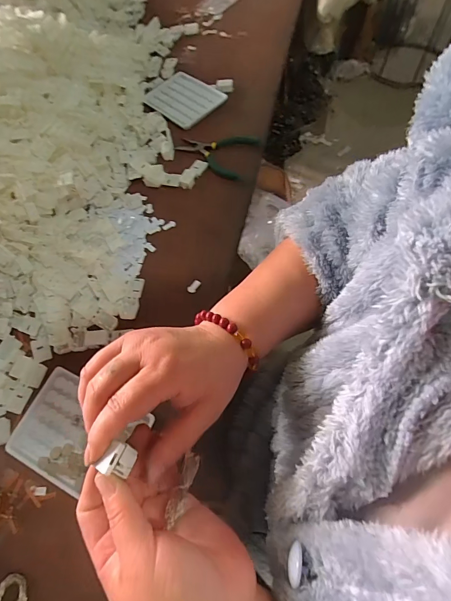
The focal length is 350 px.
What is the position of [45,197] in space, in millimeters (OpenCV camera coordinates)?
(-244, -140, 452)

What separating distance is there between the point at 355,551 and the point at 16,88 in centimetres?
61.8

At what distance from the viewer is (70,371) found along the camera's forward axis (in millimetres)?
380

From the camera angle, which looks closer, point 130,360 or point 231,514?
point 130,360

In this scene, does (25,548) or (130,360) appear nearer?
(130,360)

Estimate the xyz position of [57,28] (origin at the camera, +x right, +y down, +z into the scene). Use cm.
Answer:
(-28.1, -45.6, 54.9)

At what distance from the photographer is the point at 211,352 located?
0.817 feet

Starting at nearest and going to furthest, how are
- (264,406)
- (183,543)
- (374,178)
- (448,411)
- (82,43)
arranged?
(448,411), (183,543), (374,178), (264,406), (82,43)

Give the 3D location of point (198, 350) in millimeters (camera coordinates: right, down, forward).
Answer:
(-19, 34, 242)

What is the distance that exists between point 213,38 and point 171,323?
0.671 meters

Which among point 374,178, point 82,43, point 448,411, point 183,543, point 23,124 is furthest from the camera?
point 82,43

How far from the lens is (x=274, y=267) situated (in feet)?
1.055

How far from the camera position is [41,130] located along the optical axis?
1.529 ft

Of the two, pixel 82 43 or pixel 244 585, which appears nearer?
pixel 244 585

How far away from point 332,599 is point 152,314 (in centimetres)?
29.9

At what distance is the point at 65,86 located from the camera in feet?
1.711

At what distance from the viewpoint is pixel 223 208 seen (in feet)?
1.594

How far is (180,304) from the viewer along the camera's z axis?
0.426 metres

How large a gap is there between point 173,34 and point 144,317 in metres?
0.647

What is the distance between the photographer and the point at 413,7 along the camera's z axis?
6.560 ft

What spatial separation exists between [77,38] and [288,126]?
0.590 metres

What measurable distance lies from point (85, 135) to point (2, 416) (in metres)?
0.413

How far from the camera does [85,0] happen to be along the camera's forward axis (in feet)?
2.396
